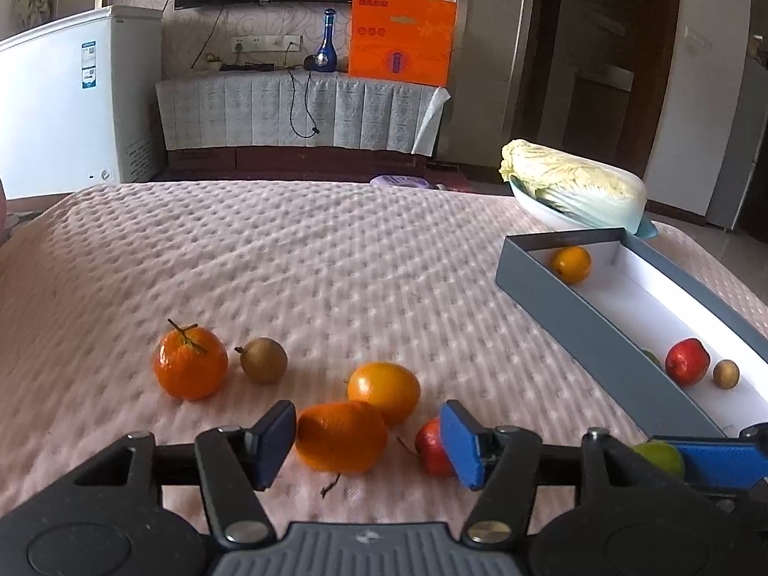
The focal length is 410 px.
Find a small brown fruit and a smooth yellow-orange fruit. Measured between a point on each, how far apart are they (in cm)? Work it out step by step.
Small brown fruit: pixel (261, 357), depth ~ 20.6 cm
Smooth yellow-orange fruit: pixel (384, 385), depth ~ 18.9 cm
Offset across the image ~ 6.3 cm
Depth offset = 20.6 - 18.9 = 1.7 cm
Distance = sqrt(offset across the image**2 + depth offset**2) = sqrt(6.3**2 + 1.7**2) = 6.5 cm
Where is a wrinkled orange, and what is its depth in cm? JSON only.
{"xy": [191, 359], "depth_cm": 18.7}
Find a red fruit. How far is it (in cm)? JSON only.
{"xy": [689, 359], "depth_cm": 21.6}
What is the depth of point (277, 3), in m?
1.519
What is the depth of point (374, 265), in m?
0.326
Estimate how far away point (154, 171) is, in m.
1.679
